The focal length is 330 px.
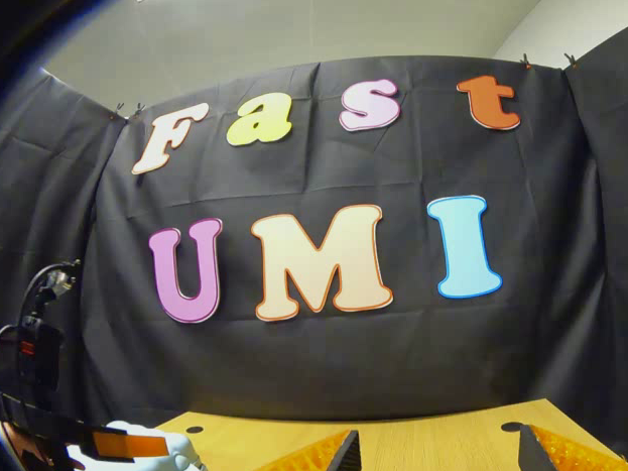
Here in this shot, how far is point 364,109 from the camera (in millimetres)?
1072

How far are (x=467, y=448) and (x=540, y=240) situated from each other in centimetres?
65.4

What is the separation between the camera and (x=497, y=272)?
747 millimetres

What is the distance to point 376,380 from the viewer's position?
29.92 inches

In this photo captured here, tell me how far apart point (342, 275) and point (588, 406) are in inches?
33.61

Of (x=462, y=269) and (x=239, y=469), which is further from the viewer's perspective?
(x=462, y=269)

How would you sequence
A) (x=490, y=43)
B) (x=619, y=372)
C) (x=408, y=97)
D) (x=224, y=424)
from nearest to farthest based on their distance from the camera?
(x=619, y=372) < (x=224, y=424) < (x=408, y=97) < (x=490, y=43)

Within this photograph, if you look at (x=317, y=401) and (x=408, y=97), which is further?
(x=408, y=97)

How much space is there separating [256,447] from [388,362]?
0.444m

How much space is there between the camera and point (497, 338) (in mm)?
694

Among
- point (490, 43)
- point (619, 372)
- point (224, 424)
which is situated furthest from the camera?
point (490, 43)

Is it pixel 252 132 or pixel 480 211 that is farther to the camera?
pixel 252 132

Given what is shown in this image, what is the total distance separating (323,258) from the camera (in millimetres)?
885

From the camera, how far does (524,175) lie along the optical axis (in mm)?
828

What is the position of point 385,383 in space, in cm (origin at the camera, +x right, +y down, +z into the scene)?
(16.5, 43.3, 75.2)

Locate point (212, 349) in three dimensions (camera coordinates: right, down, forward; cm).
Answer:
(-33.2, 35.5, 90.2)

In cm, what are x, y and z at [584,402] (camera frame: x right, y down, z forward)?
(72.9, 53.5, 56.5)

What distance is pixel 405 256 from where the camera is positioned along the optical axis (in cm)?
83.0

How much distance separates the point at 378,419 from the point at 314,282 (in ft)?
1.497

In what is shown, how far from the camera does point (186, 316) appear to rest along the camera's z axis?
93.3cm

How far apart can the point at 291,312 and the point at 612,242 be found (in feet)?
3.166

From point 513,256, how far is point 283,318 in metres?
0.651

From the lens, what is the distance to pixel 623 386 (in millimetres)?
489
